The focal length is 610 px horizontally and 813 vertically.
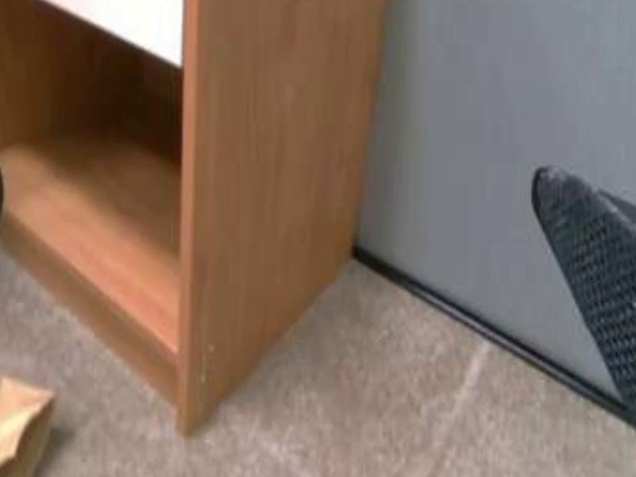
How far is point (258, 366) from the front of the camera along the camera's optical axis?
2.248 ft

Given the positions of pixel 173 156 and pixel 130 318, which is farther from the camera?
pixel 173 156

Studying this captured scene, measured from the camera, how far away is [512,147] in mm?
670

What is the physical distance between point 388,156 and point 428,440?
9.79 inches

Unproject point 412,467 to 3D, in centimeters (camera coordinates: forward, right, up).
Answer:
(63.0, 8.8, -16.5)

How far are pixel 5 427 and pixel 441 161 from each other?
50.0cm

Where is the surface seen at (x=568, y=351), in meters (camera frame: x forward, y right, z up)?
(0.724, 0.266, -0.090)

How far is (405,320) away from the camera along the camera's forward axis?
0.78 metres

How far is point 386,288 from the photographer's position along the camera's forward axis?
81.1 centimetres

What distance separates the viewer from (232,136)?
51.5 cm

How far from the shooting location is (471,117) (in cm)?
68.1

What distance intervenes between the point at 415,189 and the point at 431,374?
16.0cm

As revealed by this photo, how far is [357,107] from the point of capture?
2.311 ft

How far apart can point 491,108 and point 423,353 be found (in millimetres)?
222

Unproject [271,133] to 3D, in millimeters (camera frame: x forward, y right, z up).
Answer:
(568, -43, 73)

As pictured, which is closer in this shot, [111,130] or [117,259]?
[117,259]

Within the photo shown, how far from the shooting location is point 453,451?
0.65m

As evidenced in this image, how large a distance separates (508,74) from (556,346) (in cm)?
23.8

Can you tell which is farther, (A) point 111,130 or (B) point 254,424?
(A) point 111,130

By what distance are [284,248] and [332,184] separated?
3.63 inches

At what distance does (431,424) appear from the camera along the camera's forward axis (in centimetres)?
67.2
